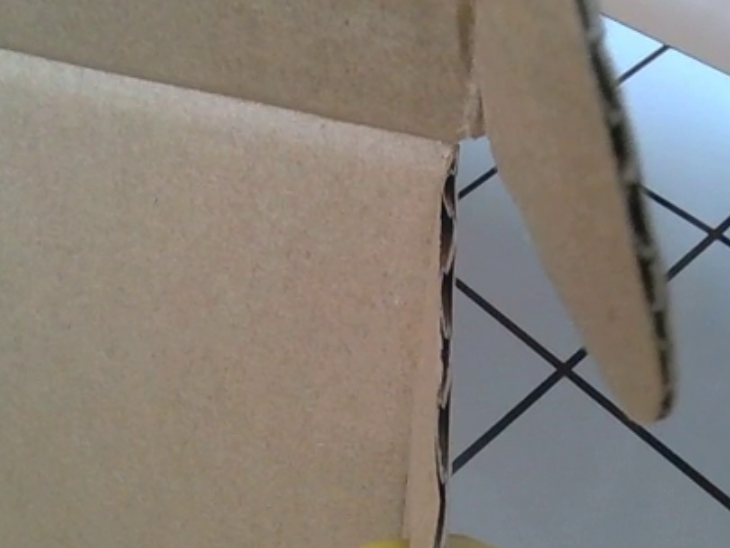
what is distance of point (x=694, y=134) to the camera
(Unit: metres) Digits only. 0.350
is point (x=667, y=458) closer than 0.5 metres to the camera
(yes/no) yes
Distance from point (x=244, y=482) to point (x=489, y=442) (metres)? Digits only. 0.156
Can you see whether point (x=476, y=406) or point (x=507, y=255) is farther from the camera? point (x=507, y=255)
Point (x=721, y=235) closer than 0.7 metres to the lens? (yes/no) yes
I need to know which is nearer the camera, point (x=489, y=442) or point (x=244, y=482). point (x=244, y=482)
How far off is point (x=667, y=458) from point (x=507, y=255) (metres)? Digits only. 0.112
